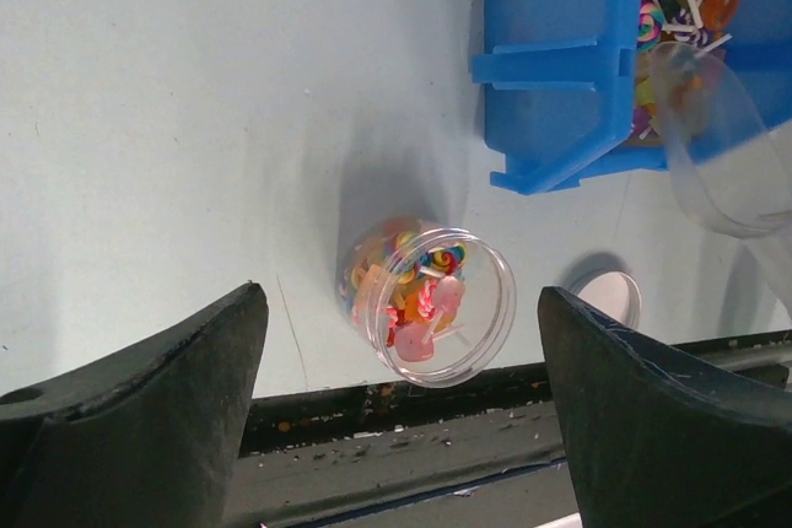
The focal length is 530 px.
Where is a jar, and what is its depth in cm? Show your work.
Position in the image: (427, 285)
Endpoints: (366, 233), (492, 359)
Apparent size = √((492 − 366)² + (359 − 233)²) = 178 px
Physical size ≈ 9.9 cm
Depth = focal length × physical size ÷ apparent size = 530 × 9.9 ÷ 178 = 29.5 cm
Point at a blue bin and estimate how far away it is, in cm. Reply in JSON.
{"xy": [554, 68], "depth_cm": 24.5}
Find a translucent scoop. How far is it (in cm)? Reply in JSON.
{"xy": [738, 197], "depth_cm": 28.9}
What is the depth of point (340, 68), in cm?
27.7
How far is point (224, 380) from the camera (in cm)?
11.6
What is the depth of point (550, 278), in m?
0.385
